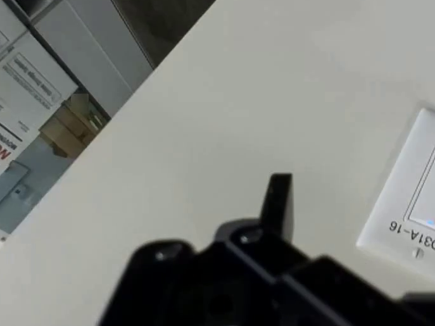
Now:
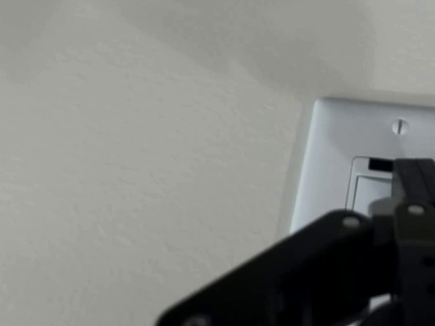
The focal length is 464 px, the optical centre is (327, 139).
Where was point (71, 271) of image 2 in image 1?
[263, 158]
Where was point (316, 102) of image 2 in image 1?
[422, 109]
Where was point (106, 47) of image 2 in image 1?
[307, 48]
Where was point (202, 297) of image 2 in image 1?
on the gripper
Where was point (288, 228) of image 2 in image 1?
[391, 167]
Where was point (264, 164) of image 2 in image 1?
[385, 132]
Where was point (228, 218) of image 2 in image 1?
[357, 154]
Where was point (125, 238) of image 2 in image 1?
[297, 149]
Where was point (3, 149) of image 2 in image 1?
[237, 86]
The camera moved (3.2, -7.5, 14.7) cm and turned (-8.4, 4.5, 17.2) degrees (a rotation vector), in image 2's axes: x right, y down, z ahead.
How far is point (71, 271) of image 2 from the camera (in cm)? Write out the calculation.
In image 1: (263, 158)
Lens distortion: small
With the camera's turn undone = (263, 158) rotated by (8.4, -4.5, -17.2) degrees = (224, 115)
Parallax in y = 115 - 271 = -156 px
Pixels from centre = 115 - 139 = -24 px
Depth = (focal length × move down - pixels from centre × move ahead) / parallax = (464 × (-7.5) - (-24) × 14.7) / (-156) = (-3480 - (-352.8)) / (-156) = -3127.2 / (-156) = 20.0 cm
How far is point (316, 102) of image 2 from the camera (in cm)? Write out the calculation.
In image 1: (422, 109)
Lens distortion: small
With the camera's turn undone = (422, 109) rotated by (8.4, -4.5, -17.2) degrees = (363, 19)
Parallax in y = 19 - 102 = -83 px
Pixels from centre = 19 - 139 = -120 px
Depth = (focal length × move down - pixels from centre × move ahead) / parallax = (464 × (-7.5) - (-120) × 14.7) / (-83) = (-3480 - (-1764)) / (-83) = -1716 / (-83) = 20.7 cm
